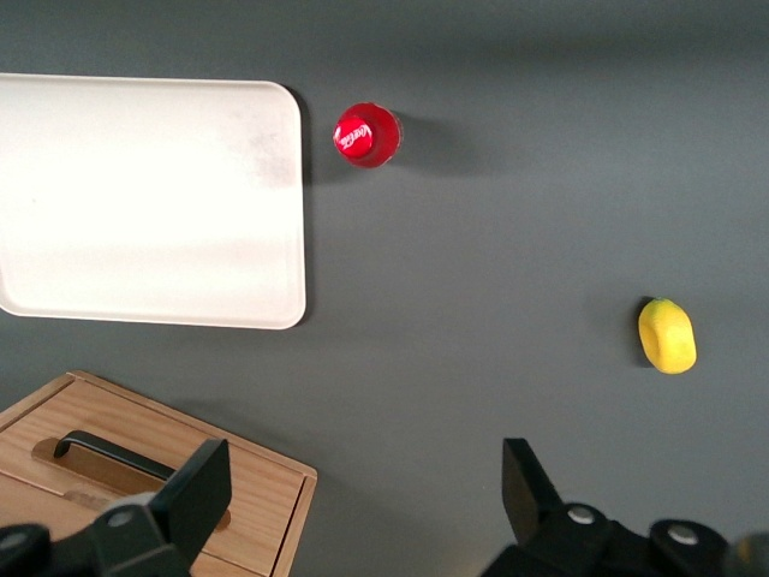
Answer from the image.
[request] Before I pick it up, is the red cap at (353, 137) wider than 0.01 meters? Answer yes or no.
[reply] Yes
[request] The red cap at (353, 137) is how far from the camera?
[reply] I'd estimate 30.1 centimeters.
